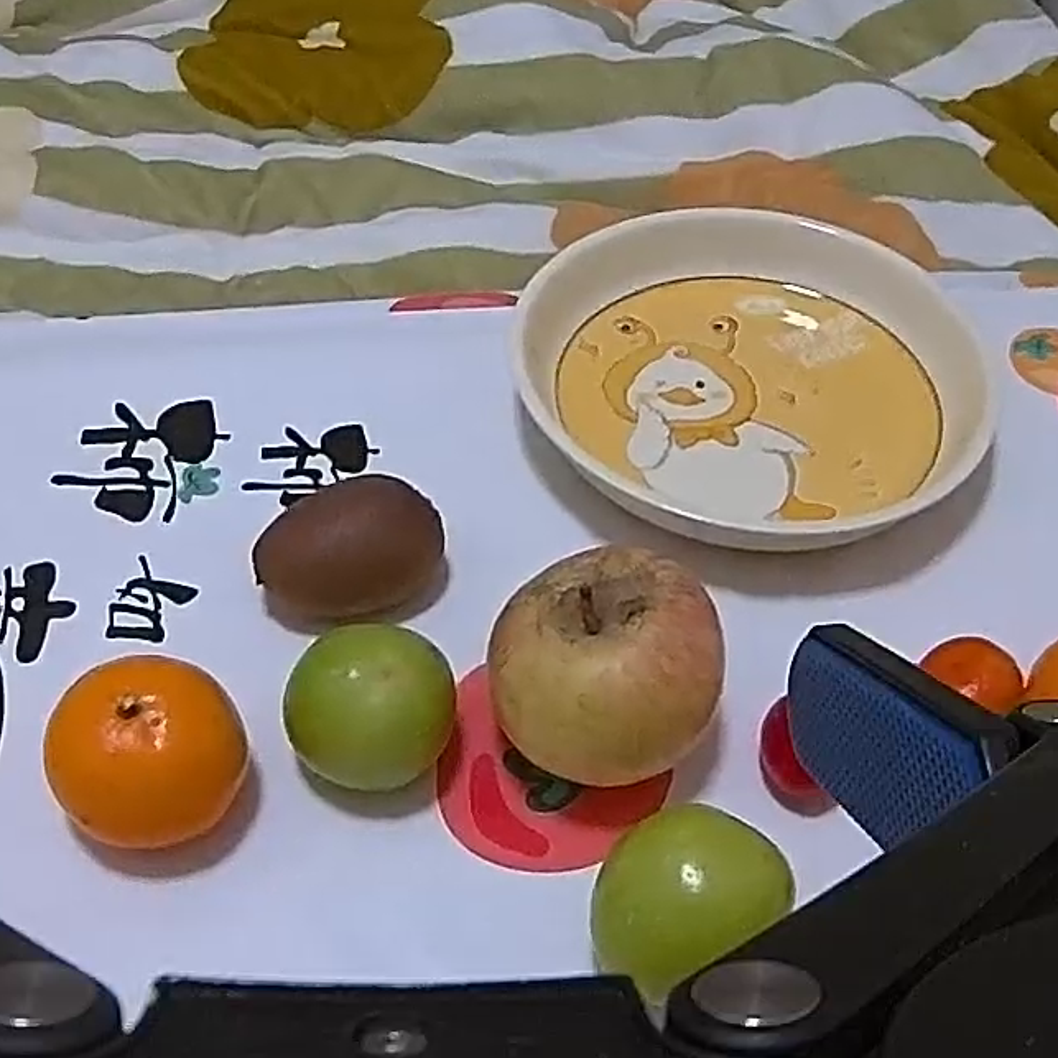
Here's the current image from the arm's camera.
How broad is the green fruit at pixel 371,695? I need it in metres. A rough figure will do. Answer in JSON.
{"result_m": 0.05}
will need to grip the apple at pixel 607,657, how wide is it
I need it in metres. A rough figure will do. Answer in JSON.
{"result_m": 0.07}
Is the green fruit at pixel 371,695 or the brown kiwi at pixel 361,545 the nearer one? Answer in JSON.
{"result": "green fruit"}
Depth to the apple at pixel 607,657, please. I need it in metres. A rough figure will do. Answer in JSON.
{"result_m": 0.33}
What's the 3D distance the brown kiwi at pixel 361,545 to the apple at pixel 607,657? I need it in metres. A rough figure will do. Answer in JSON.
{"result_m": 0.11}
